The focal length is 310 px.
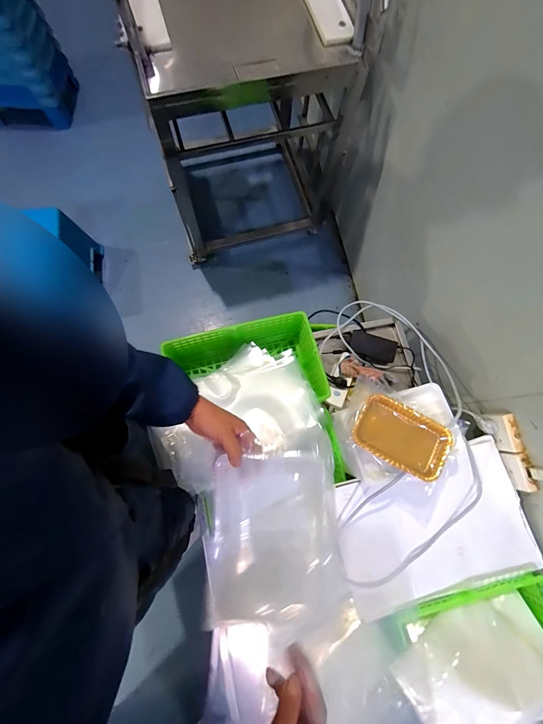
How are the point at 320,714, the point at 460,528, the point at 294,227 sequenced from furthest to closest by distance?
the point at 294,227, the point at 460,528, the point at 320,714

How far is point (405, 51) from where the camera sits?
83.7cm

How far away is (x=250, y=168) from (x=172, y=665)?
2059 millimetres

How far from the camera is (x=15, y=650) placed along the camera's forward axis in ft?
0.540

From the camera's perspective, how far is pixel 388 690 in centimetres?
59.1

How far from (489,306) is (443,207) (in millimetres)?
318

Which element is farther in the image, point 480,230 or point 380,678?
point 480,230

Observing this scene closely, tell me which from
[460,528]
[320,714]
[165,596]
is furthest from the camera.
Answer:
[165,596]

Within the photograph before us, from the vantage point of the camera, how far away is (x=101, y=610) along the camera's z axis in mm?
225

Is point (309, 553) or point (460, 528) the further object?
point (460, 528)

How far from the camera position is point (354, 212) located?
129.1cm

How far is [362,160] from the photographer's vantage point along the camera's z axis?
3.810ft

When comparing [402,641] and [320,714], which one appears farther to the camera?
[402,641]

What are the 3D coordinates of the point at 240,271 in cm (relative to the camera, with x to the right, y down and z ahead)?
(-14.5, -42.0, 142.9)

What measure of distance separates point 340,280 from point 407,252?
41.0 cm

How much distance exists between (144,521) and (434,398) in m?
0.606

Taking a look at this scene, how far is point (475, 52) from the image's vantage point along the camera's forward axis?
69.4cm

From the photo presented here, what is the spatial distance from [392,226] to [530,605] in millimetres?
1086

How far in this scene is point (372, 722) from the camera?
58.8 cm

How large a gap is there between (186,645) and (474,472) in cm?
113.7

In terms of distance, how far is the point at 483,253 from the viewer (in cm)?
84.4

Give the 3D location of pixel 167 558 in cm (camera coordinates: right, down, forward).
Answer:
(-16.7, 31.6, 49.4)

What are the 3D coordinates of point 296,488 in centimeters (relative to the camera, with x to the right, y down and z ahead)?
(3.6, 18.4, 44.6)
